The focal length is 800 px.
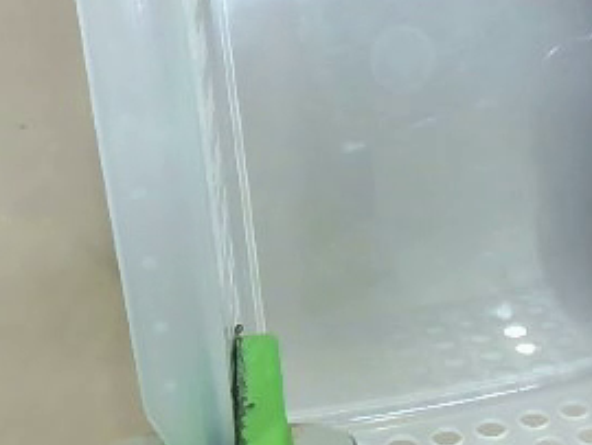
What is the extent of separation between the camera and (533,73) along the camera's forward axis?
0.197 m

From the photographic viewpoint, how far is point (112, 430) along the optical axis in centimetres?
22.4

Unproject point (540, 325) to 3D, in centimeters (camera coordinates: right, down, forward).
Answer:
(7.0, 3.0, 21.9)

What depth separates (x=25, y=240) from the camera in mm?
204

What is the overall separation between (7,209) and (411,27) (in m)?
0.115

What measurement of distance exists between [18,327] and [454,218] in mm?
123

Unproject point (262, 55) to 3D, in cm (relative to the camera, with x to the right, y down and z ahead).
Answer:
(-0.8, -4.0, 19.0)

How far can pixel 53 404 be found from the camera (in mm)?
221

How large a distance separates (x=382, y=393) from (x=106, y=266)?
0.085 m

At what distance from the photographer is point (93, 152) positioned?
0.198m

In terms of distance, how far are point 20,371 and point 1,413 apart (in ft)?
0.056

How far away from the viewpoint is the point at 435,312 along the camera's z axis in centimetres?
21.5

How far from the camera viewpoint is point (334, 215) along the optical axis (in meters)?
0.206

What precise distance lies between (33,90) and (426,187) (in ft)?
0.340

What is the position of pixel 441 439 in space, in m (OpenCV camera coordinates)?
(0.041, 0.060, 0.213)

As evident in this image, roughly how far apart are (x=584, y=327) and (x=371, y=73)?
98 mm

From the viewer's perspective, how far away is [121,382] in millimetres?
219

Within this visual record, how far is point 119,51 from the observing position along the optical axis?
9.6cm
